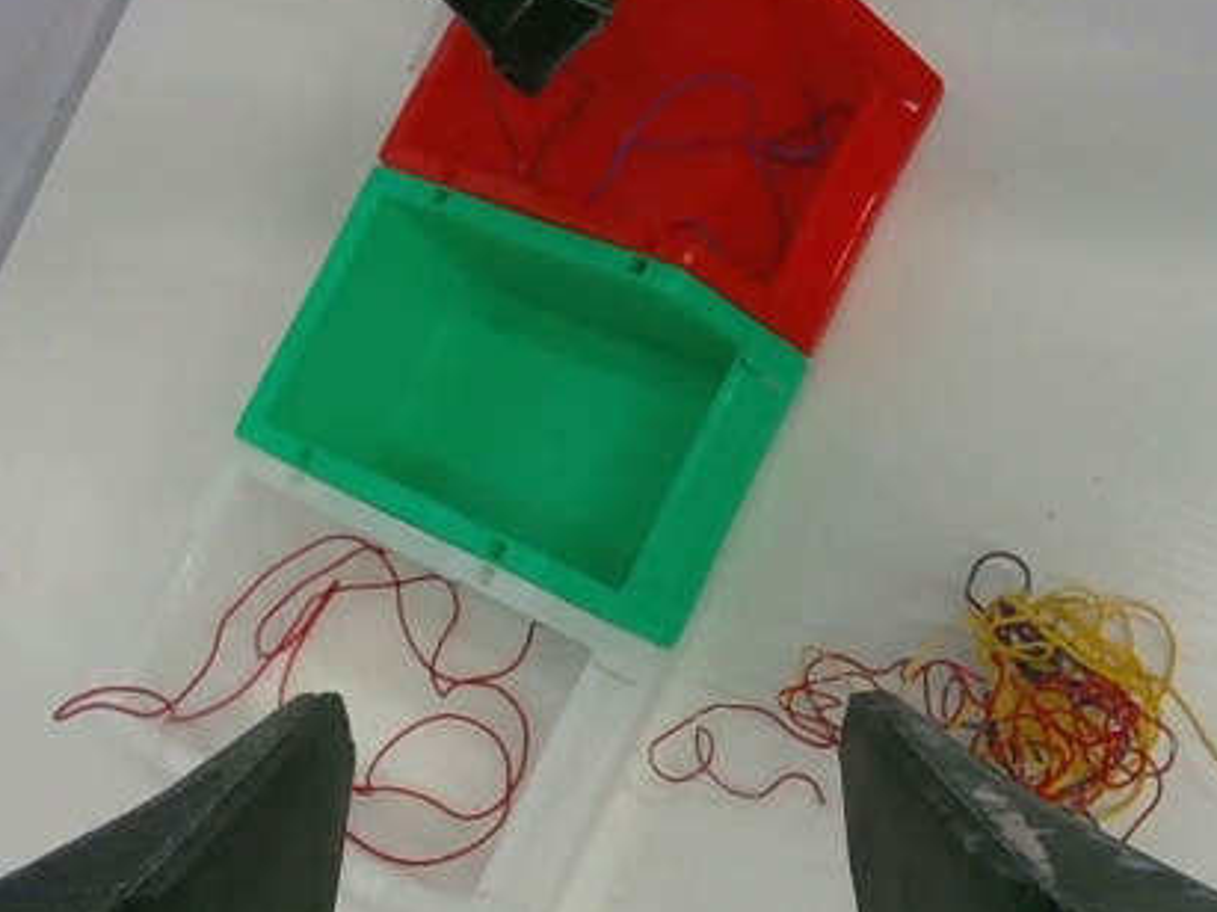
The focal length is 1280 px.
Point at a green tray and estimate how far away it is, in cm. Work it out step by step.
Position in the image: (522, 386)
Edge pixels: (314, 284), (742, 494)
Apparent span = √((742 − 314)² + (494 − 284)²) = 477 px
True span ≈ 18.4 cm
Distance = focal length × true span / apparent span = 1280 × 18.4 / 477 = 49.4 cm
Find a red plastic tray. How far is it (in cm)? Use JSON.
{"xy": [715, 140], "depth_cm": 54.0}
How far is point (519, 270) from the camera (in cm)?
50.7
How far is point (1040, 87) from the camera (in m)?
0.503
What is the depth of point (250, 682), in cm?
55.1
